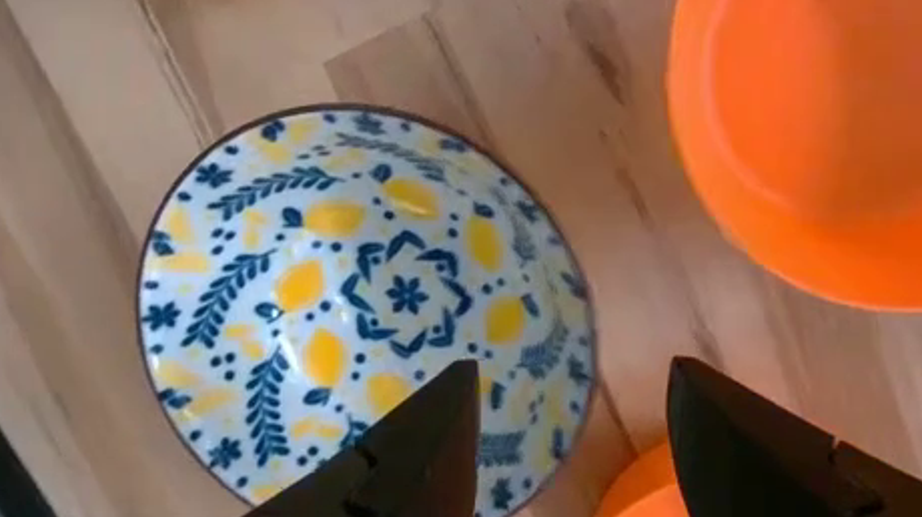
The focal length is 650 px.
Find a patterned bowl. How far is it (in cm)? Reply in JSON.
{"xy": [369, 303], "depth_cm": 21.3}
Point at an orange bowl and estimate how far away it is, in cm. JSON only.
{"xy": [908, 103], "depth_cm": 18.6}
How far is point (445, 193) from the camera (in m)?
0.191
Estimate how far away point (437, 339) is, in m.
0.214
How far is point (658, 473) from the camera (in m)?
0.197
